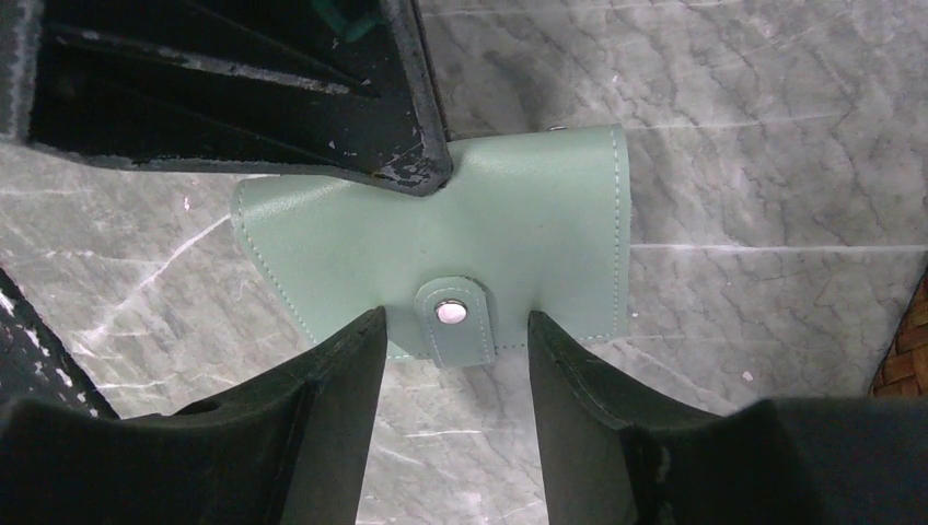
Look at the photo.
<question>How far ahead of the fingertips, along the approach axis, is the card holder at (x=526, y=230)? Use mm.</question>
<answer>9 mm</answer>
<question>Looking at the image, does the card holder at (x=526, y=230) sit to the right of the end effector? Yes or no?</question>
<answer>Yes</answer>
